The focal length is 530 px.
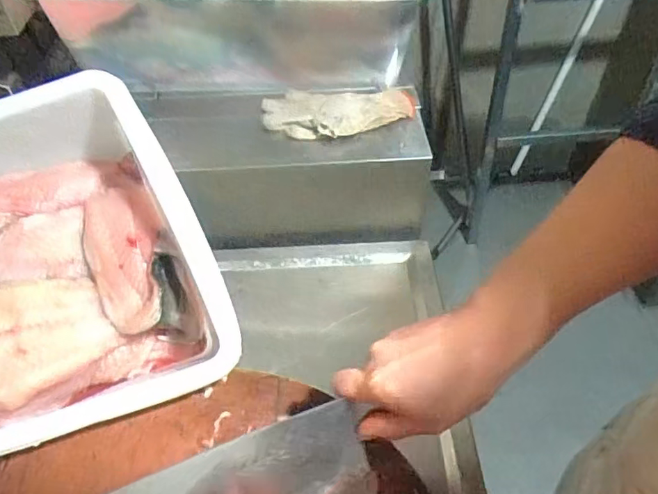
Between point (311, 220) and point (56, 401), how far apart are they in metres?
0.349

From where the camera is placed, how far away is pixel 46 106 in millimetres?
505

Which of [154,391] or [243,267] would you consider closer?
[154,391]

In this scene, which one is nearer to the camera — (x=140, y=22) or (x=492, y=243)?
(x=140, y=22)

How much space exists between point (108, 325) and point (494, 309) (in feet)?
1.168

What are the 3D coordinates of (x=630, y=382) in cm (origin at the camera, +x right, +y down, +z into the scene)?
(69.5, 31.2, 121.8)

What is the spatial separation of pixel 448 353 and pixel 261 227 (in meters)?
0.378

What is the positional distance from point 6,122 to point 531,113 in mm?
1792

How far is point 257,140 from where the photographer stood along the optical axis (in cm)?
66.7

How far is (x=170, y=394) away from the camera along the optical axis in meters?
0.453

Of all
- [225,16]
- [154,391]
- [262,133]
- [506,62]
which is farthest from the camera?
[506,62]

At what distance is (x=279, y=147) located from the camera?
25.65 inches

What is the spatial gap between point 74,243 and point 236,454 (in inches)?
11.04

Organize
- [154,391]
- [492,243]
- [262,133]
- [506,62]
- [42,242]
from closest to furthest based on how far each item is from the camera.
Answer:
[154,391] < [42,242] < [262,133] < [506,62] < [492,243]

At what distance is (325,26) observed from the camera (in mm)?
636

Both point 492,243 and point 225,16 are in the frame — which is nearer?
point 225,16

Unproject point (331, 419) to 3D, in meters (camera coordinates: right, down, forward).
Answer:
(0.002, 0.127, 0.391)

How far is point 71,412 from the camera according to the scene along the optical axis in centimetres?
43.0

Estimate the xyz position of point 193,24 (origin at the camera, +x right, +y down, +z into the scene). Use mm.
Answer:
(-161, -265, 631)

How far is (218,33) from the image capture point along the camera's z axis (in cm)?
64.4

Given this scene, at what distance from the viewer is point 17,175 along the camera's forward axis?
54.6 centimetres

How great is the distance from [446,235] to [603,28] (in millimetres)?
819

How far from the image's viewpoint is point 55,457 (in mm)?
435
